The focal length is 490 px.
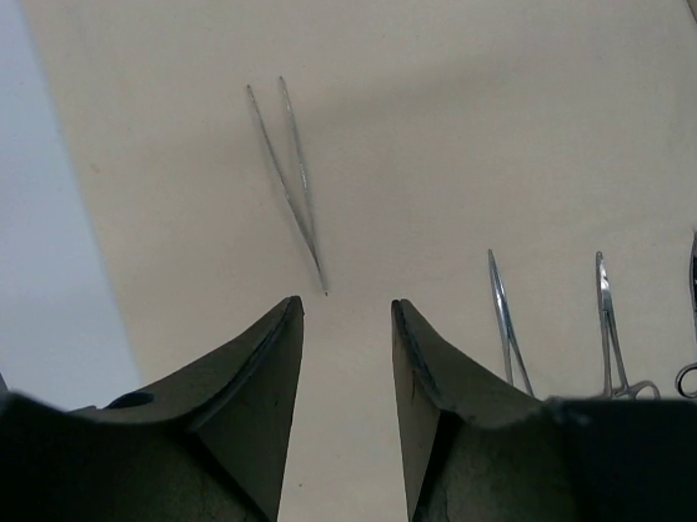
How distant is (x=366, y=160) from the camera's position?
0.311 meters

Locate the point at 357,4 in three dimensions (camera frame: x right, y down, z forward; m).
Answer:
(0.006, -0.154, 0.289)

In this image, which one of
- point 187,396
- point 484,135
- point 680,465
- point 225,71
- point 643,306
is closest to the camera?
point 680,465

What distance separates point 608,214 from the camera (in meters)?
0.332

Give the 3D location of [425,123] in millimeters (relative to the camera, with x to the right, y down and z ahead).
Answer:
(49, -88, 309)

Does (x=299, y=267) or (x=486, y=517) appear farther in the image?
(x=299, y=267)

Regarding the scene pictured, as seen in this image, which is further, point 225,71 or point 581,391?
point 581,391

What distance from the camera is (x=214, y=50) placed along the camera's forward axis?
0.289 meters

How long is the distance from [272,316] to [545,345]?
28.3cm

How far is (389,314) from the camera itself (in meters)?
0.336

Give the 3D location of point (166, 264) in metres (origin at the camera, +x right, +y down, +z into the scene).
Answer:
(-0.116, 0.002, 0.317)

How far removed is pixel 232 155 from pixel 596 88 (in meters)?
0.238

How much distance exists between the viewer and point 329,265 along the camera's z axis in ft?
1.067

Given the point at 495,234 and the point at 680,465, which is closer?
the point at 680,465

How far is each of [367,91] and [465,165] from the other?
0.078 meters

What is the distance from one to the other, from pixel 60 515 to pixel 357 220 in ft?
0.937

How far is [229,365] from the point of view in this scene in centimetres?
9.2

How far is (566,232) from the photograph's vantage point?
1.092 feet

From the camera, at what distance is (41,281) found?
12.33 inches

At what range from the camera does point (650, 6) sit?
0.302m

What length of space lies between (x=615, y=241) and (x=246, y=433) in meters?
0.330

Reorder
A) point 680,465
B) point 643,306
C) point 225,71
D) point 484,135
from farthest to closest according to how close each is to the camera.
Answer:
point 643,306
point 484,135
point 225,71
point 680,465

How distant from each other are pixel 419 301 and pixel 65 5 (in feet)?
0.908
